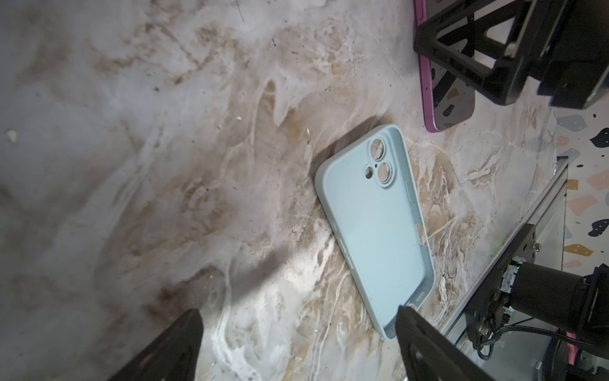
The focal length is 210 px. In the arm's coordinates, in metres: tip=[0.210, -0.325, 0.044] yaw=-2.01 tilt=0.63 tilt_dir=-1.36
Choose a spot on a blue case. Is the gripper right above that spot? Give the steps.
Blue case: at (373, 210)
Going straight down, the gripper lands at: (267, 289)
Error right in the image: about 0.081 m
Error up in the image: about 0.037 m
Image right, in the arm's axes = (cos(yaw), sin(yaw)) = (cos(-2.01), sin(-2.01)) = (-0.425, -0.905)
Image up, in the arm's axes = (-sin(yaw), cos(yaw)) = (0.905, -0.425)
Move = error right * image right + error up * image up = 0.081 * (-0.425, -0.905) + 0.037 * (0.905, -0.425) = (-0.001, -0.089) m
Goal = tip + move = (0.210, -0.325) + (-0.001, -0.089) = (0.209, -0.414) m
Distance to move = sqrt((-0.001)^2 + (-0.089)^2) = 0.089 m
Lined up (within 0.02 m)? 0.089 >= 0.02, so no
